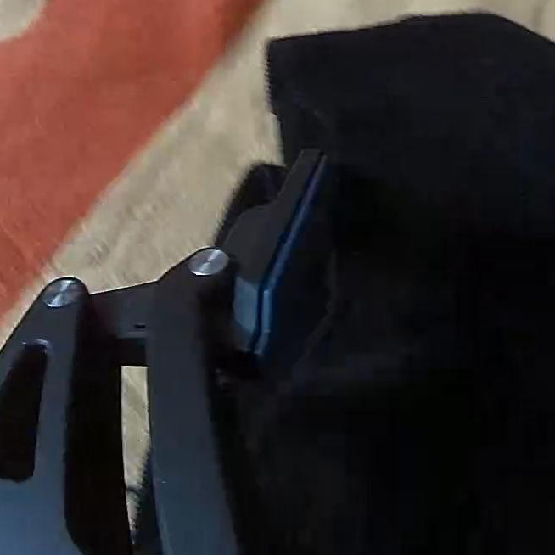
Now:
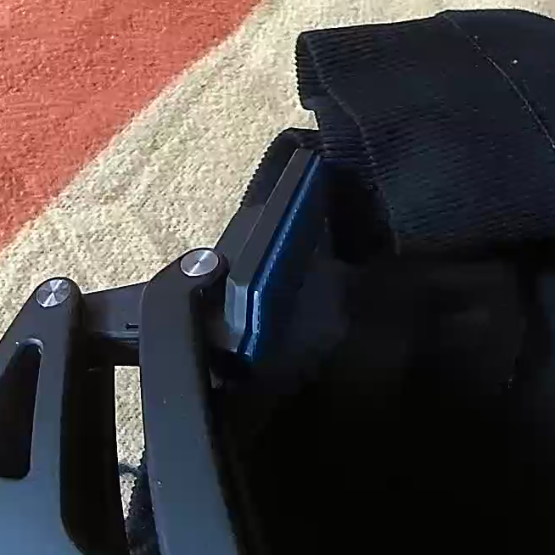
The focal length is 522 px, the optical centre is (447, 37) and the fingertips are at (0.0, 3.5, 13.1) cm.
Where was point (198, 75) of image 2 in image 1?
[164, 144]
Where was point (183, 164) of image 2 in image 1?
[157, 226]
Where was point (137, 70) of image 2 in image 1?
[109, 145]
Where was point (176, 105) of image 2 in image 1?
[147, 173]
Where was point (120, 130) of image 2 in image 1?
[100, 200]
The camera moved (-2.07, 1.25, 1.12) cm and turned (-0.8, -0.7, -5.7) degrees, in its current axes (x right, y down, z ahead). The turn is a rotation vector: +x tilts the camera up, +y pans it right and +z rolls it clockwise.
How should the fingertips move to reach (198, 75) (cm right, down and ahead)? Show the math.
Same point in image 1: (164, 144)
Lens distortion: too large to triangulate
Depth ≈ 14.1 cm
Right of the camera ≈ -7.3 cm
Down from the camera ≈ 1.1 cm
From the fingertips = (right, down, depth) − fingertips = (-7.3, 1.1, 14.1) − (0.0, 3.5, 13.1) = (-7.3, -2.4, 1.0) cm
Between the fingers? no
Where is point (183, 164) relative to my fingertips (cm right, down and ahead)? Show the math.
Same point in image 1: (157, 226)
Lens distortion: too large to triangulate
Depth ≈ 12.2 cm
Right of the camera ≈ -6.9 cm
Down from the camera ≈ 3.3 cm
From the fingertips = (right, down, depth) − fingertips = (-6.9, 3.3, 12.2) − (0.0, 3.5, 13.1) = (-6.9, -0.2, -0.9) cm
Between the fingers? no
